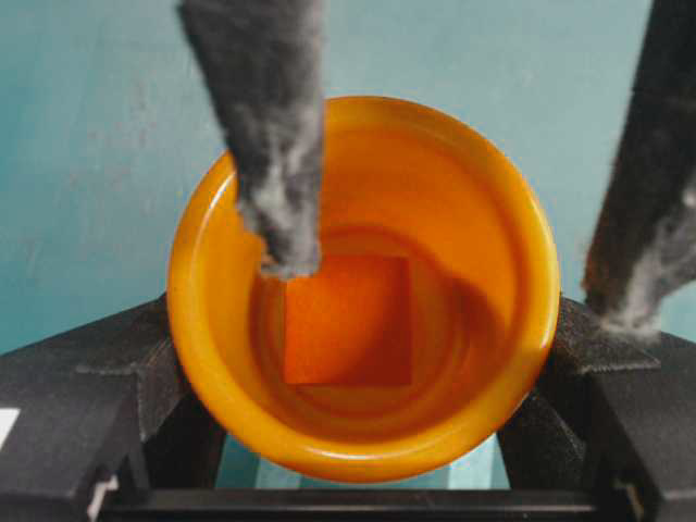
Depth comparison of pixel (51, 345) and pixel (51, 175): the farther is pixel (51, 175).
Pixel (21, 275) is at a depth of twenty centimetres.
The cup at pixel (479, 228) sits eleven centimetres from the camera.
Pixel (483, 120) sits twenty-two centimetres from the camera.
